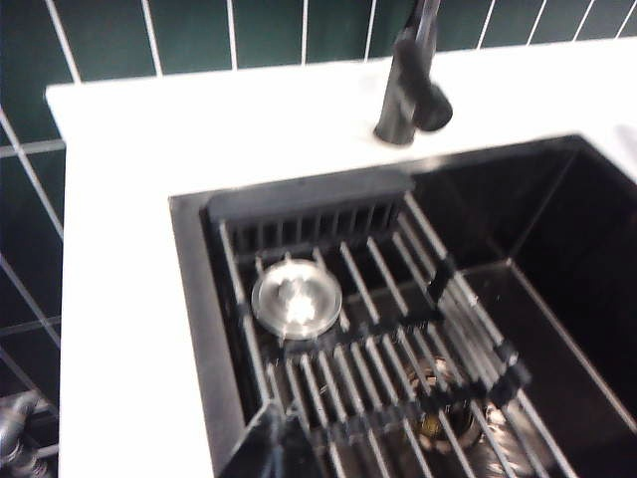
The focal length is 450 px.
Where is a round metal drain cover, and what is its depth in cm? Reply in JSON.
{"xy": [295, 299], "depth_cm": 42.9}
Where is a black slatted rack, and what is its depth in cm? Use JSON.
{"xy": [377, 329], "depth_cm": 43.1}
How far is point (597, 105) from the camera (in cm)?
62.3
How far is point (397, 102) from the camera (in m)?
0.479
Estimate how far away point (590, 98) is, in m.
0.634
